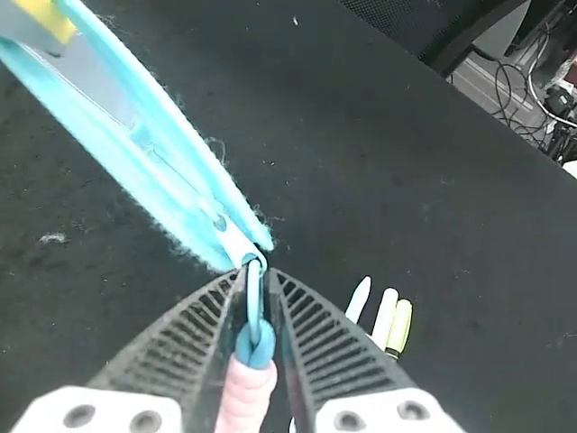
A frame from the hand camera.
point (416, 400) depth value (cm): 7.8
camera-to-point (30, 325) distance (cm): 28.9
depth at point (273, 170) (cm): 35.7
